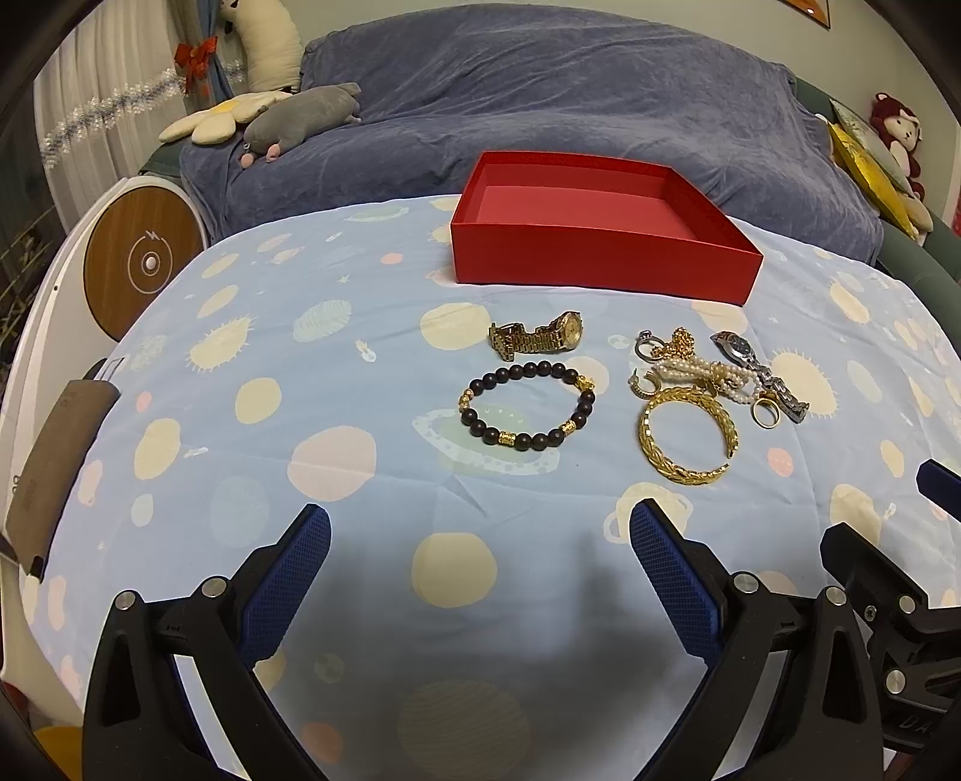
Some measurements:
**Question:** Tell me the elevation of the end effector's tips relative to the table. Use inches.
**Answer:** ~1.1 in

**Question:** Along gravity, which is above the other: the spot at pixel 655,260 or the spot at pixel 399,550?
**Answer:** the spot at pixel 655,260

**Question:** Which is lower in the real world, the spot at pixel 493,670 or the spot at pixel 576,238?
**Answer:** the spot at pixel 493,670

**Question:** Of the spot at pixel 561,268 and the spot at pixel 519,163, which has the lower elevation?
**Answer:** the spot at pixel 561,268

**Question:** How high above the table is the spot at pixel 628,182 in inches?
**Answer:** ~0.9 in

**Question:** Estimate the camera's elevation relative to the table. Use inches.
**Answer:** ~6.0 in

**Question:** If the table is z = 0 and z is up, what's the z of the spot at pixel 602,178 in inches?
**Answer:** ~0.9 in

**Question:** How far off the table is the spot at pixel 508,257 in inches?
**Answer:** ~0.9 in

